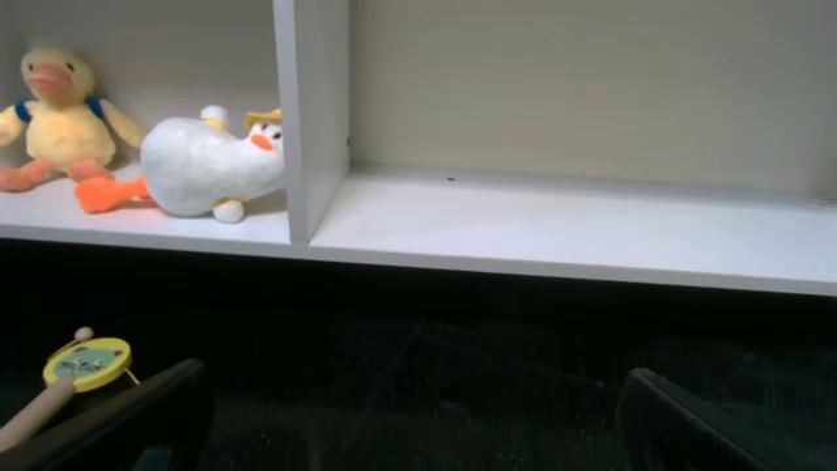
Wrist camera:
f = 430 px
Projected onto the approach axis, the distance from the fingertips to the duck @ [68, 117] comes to 306 mm.
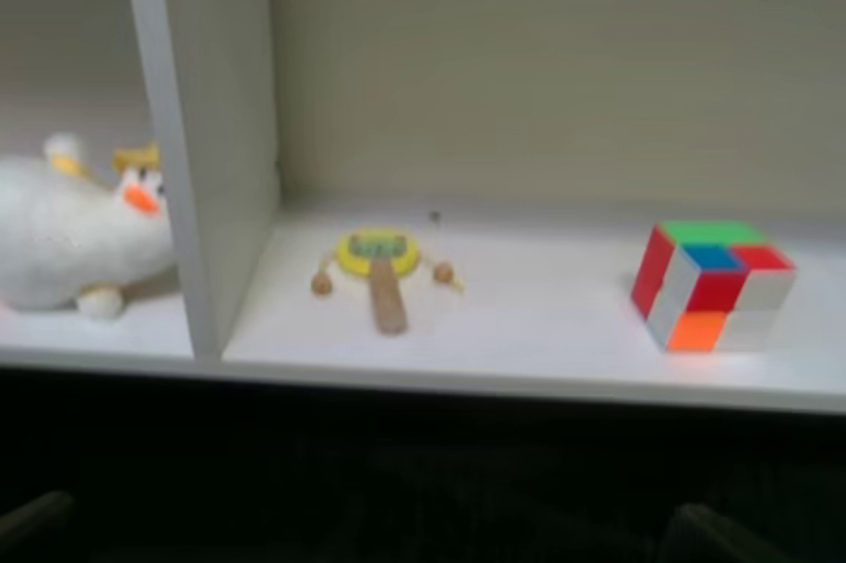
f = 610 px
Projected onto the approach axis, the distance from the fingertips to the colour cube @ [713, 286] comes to 189 mm.
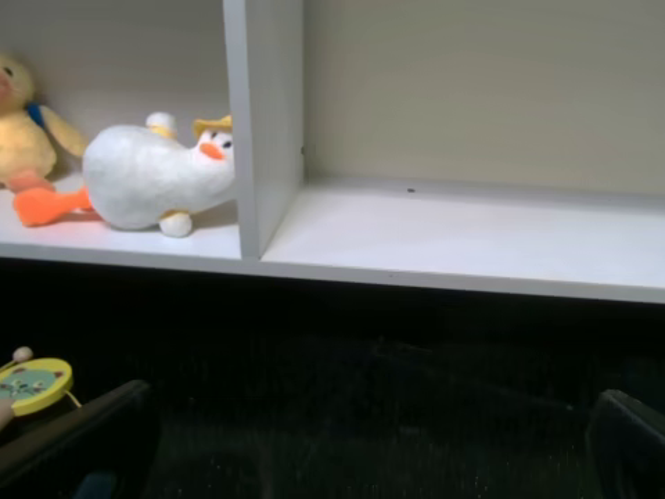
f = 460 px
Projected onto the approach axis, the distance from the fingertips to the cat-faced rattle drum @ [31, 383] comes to 145 mm.
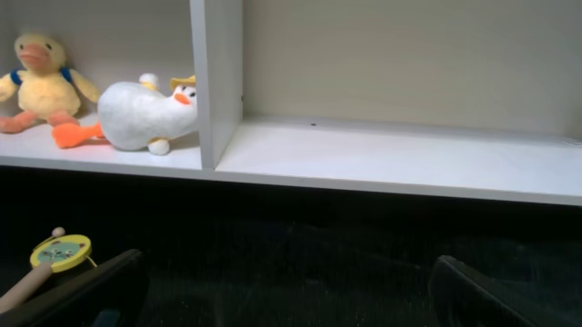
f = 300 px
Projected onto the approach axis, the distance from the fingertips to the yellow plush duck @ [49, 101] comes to 294 mm.
